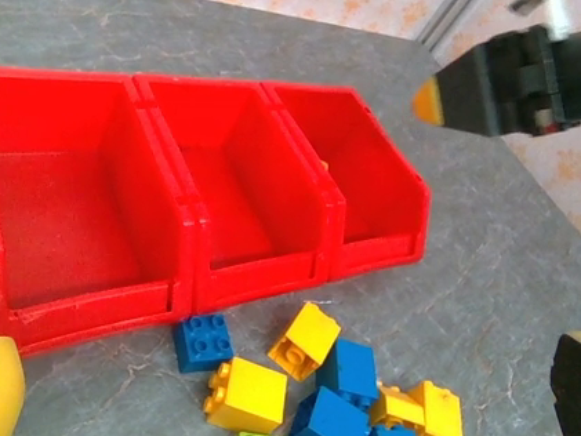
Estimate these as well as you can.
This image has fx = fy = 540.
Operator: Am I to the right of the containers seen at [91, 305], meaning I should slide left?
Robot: yes
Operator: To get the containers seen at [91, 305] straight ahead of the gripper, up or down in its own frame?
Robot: down
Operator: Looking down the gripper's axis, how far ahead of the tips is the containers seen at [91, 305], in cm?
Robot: about 17.2 centimetres
